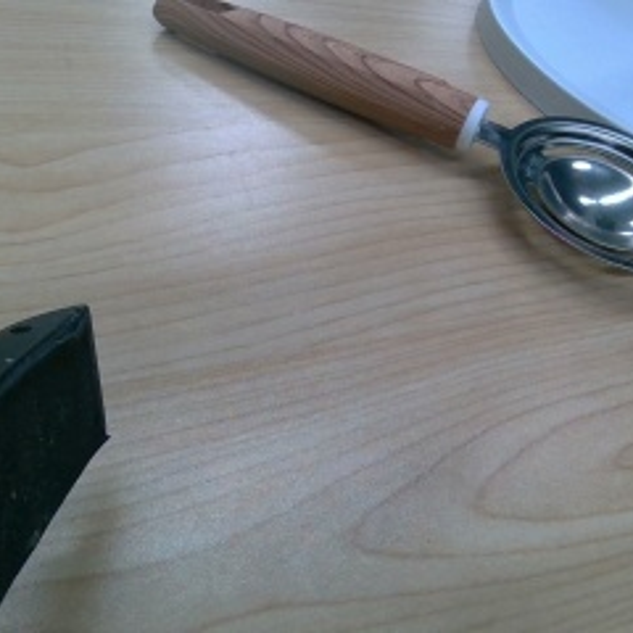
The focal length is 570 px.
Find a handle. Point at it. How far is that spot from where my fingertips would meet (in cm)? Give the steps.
Where the fingertips would meet: pixel (375, 326), depth: about 11.2 cm
Handle: pixel (399, 98), depth: about 18.2 cm
Forward = object depth - fingertip depth = 18.2 - 11.2 = 7.0 cm
Right of the fingertips: about 1.4 cm
Down from the fingertips: about -7.1 cm
Total distance = sqrt(forward^2 + right^2 + down^2) = sqrt(7.0^2 + 1.4^2 + (-7.1)^2) = 10.1 cm
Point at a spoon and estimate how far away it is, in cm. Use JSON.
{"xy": [610, 193], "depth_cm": 18.0}
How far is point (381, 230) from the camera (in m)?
0.165
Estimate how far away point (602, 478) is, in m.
0.129
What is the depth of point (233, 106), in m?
0.188
